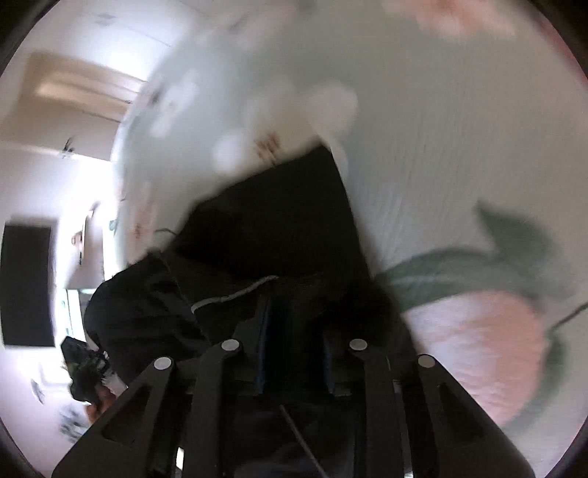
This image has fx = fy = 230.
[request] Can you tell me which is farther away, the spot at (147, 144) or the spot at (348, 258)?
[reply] the spot at (147, 144)
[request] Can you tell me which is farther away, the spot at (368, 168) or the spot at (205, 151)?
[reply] the spot at (205, 151)
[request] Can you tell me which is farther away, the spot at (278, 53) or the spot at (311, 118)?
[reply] the spot at (278, 53)
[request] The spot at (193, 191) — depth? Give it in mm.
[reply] roughly 317 millimetres
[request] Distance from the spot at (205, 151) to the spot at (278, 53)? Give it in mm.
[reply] roughly 194 millimetres
